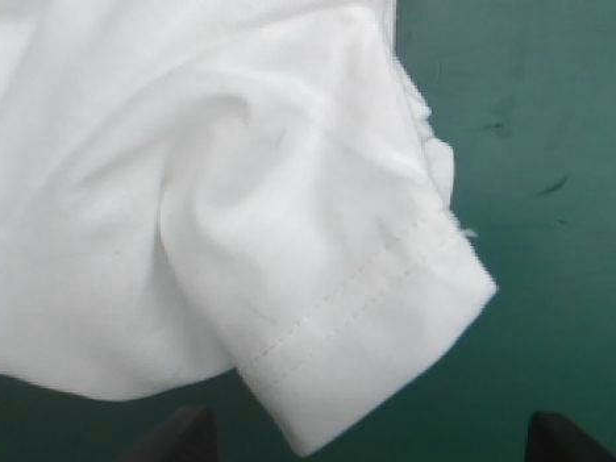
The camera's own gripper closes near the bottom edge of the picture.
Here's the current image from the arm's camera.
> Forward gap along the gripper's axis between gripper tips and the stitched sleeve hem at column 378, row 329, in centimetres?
2.0cm
